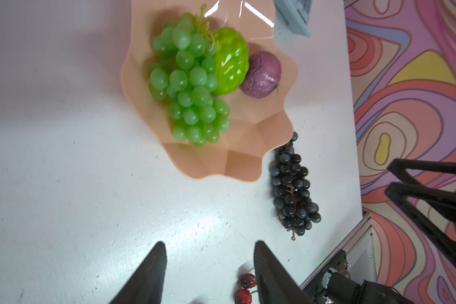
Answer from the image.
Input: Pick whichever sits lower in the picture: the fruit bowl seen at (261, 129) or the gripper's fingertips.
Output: the gripper's fingertips
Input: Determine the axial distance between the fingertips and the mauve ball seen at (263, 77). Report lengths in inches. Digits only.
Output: 7.5
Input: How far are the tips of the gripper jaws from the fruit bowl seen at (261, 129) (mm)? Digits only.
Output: 222
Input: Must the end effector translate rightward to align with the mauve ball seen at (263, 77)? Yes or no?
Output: yes
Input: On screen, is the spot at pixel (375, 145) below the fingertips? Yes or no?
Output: no
